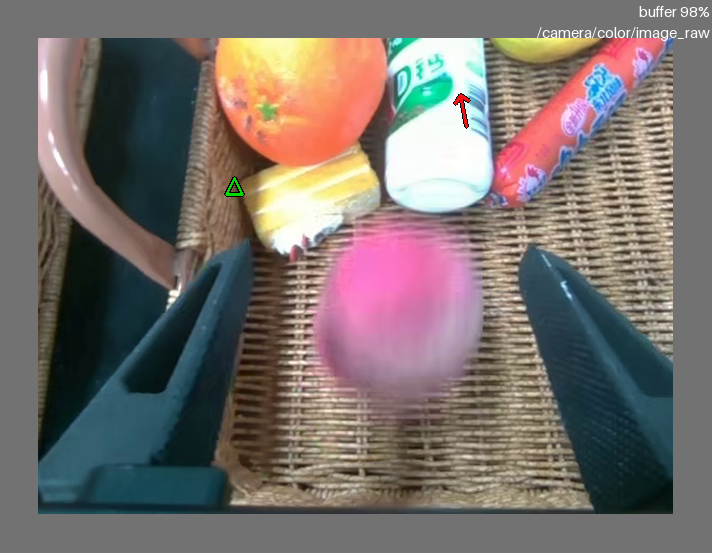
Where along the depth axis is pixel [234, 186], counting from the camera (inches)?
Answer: 8.1 in, roughly.
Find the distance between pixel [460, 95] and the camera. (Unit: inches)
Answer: The camera is 7.9 in from pixel [460, 95].
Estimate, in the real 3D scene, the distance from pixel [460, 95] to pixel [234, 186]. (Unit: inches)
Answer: Straight line: 4.5 in.
